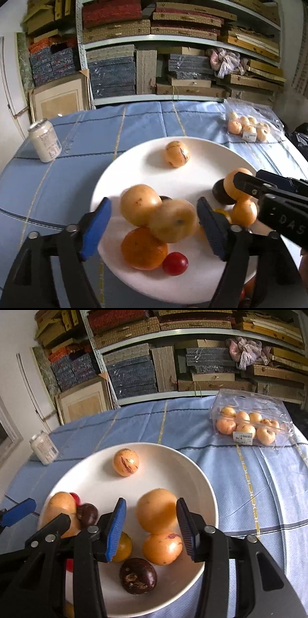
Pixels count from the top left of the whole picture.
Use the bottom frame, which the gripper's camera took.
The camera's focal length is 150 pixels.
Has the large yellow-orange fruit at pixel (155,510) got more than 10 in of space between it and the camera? no
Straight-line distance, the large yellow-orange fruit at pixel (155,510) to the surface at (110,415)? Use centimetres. 40.9 cm
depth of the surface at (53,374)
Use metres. 1.058 m
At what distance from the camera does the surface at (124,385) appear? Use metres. 1.106 m
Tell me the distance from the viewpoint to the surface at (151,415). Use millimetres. 386 mm
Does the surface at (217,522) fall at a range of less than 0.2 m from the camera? yes
